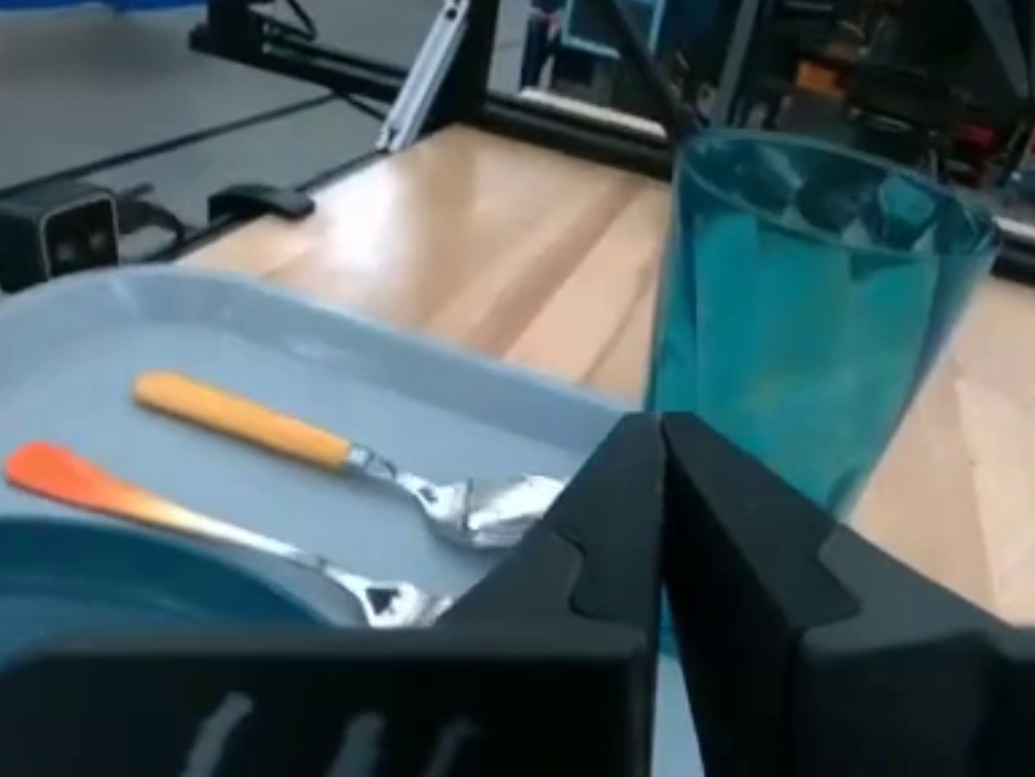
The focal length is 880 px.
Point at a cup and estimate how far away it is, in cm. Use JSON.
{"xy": [829, 254], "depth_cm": 20.1}
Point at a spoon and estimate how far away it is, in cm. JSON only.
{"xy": [47, 469], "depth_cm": 30.0}
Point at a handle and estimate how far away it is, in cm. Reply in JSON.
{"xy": [202, 404], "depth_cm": 33.9}
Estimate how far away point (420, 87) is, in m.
0.697
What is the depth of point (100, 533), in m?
0.237
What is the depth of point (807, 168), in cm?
26.7
